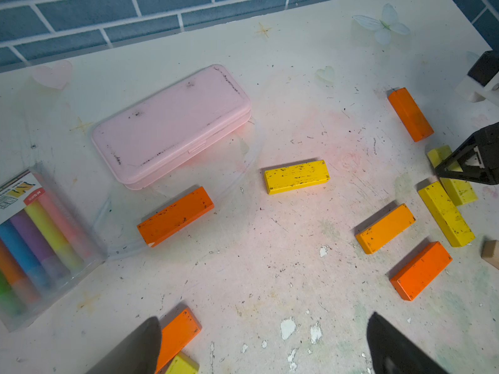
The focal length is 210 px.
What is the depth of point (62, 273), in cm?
23.0
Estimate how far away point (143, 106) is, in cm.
27.3
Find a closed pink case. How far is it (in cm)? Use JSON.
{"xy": [171, 126], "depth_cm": 27.0}
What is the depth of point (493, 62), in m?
0.24
